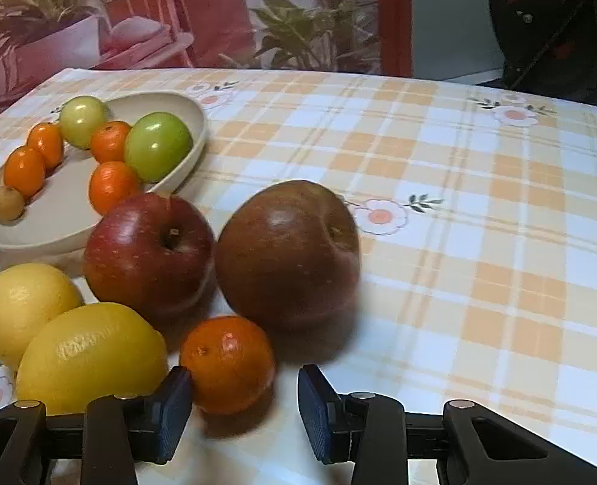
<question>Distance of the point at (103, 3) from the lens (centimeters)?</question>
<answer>About 61 cm.</answer>
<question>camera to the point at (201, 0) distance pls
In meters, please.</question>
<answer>0.70 m, roughly.</answer>
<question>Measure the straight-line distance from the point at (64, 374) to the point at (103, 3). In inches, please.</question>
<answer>Just about 27 in.</answer>
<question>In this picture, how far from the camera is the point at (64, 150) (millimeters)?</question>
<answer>Around 369 mm.</answer>
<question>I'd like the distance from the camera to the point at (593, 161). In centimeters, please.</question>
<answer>Its depth is about 27 cm.</answer>
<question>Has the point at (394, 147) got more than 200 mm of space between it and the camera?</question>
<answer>Yes.</answer>
